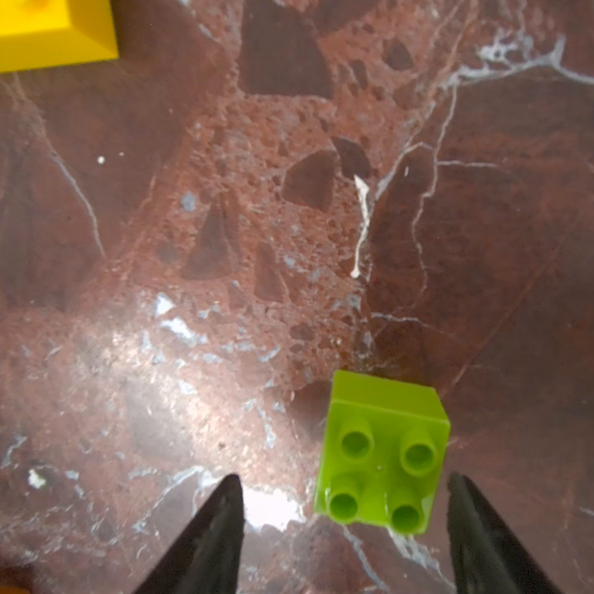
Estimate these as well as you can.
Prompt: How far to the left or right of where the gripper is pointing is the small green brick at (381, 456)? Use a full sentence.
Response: The side offset from the fingertips to the small green brick at (381, 456) works out to 1.0 centimetres right.

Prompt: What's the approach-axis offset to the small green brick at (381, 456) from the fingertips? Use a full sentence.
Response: Measured along the approach axis, the fingertips are short of the small green brick at (381, 456) by 0.6 centimetres.

